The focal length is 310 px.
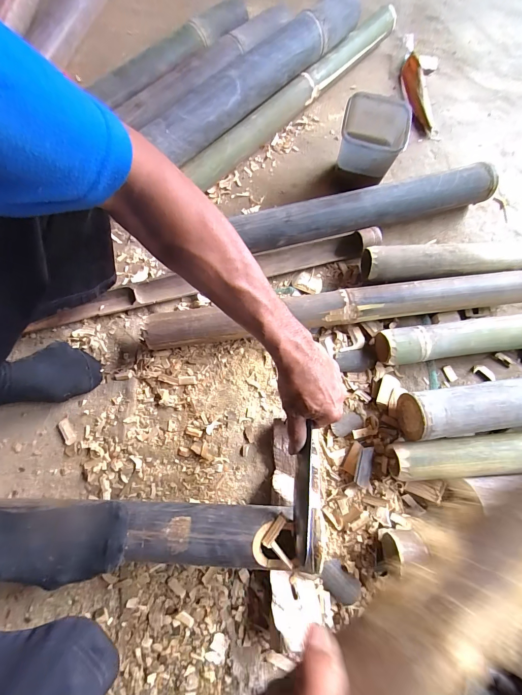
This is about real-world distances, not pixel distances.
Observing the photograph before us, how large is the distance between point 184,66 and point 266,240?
1.353 feet

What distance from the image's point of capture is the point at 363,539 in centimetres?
47.5

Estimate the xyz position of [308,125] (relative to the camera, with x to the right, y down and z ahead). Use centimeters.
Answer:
(9.8, -45.9, 63.6)

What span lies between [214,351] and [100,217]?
0.266 meters

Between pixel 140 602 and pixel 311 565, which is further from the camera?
pixel 140 602

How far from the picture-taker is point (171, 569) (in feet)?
1.539

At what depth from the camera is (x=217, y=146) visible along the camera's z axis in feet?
1.903

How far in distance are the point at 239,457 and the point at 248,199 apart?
49.9 cm

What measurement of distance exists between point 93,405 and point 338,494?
43.6 cm

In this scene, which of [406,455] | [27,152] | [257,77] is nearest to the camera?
[27,152]

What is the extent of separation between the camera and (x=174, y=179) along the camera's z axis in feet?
0.881

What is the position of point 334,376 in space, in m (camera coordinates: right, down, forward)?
(0.091, 0.036, 0.384)

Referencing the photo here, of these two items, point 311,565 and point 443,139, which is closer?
point 311,565

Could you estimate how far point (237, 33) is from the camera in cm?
61.0

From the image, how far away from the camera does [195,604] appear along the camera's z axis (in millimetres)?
456

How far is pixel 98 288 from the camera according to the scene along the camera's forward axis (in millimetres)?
509

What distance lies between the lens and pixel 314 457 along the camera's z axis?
47.1cm

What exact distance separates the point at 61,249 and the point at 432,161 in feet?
2.244

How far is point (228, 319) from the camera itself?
1.629 feet

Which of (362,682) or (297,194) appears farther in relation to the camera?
(297,194)

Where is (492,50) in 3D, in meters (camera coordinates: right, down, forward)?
(0.484, -0.620, 0.644)

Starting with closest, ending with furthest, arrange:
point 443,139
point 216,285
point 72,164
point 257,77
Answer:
point 72,164
point 216,285
point 257,77
point 443,139

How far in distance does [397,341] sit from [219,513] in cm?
36.7
